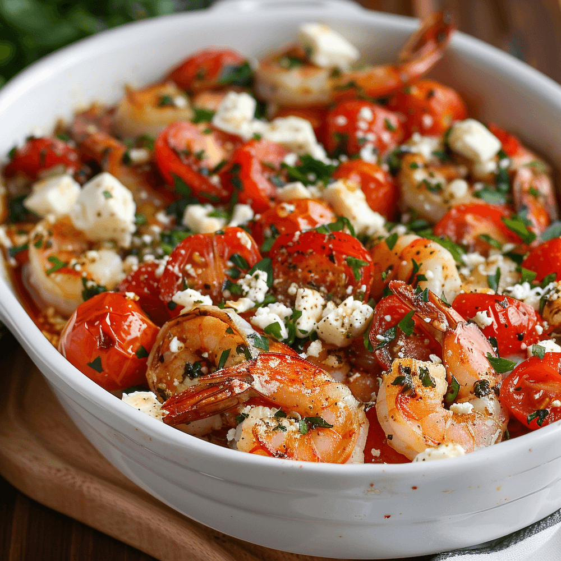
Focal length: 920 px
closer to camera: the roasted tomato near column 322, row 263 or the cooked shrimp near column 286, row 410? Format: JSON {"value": "cooked shrimp"}
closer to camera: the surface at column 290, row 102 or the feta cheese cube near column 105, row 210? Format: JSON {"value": "feta cheese cube near column 105, row 210"}
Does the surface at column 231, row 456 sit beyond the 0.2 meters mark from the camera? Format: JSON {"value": true}
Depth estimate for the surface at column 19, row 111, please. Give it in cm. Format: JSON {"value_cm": 37.8}
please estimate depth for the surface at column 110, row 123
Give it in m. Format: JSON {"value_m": 0.406}
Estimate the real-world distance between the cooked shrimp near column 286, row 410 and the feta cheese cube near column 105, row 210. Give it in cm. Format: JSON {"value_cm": 10.8}
